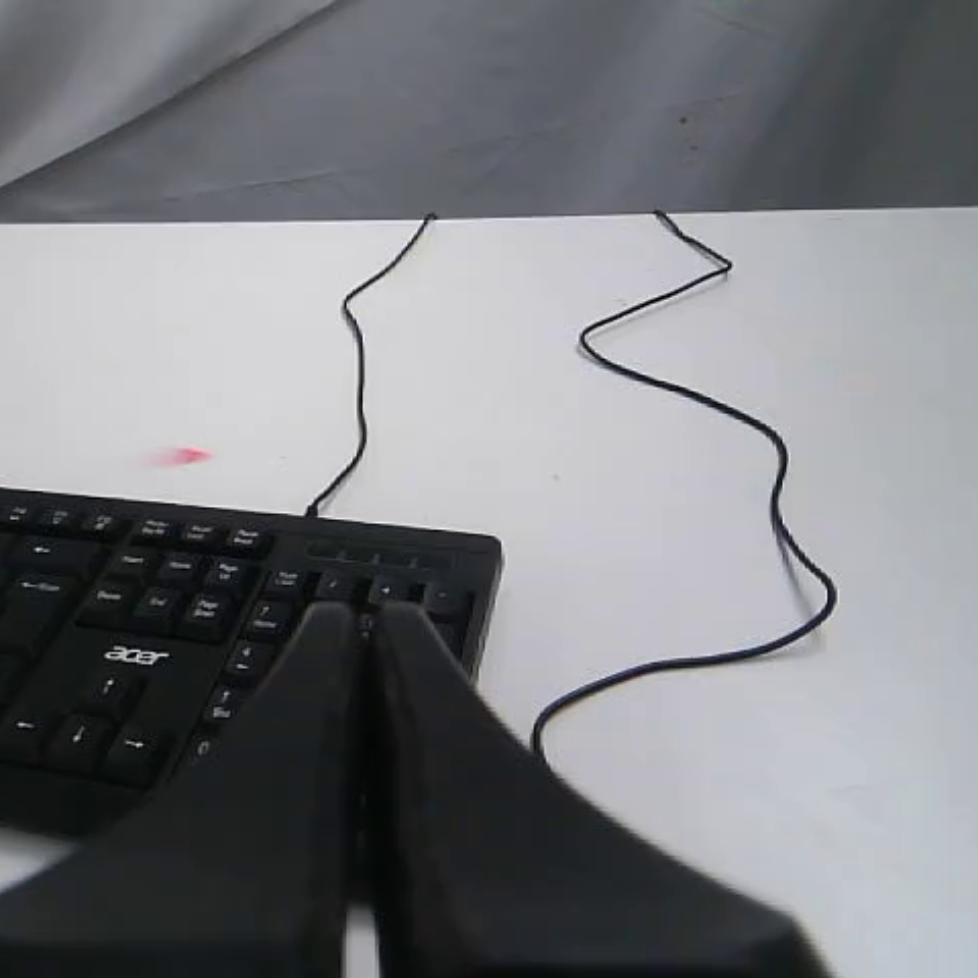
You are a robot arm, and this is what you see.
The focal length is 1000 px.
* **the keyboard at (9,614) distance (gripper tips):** 276 millimeters.
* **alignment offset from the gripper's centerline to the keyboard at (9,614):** 123 millimeters to the left, 110 millimeters down.
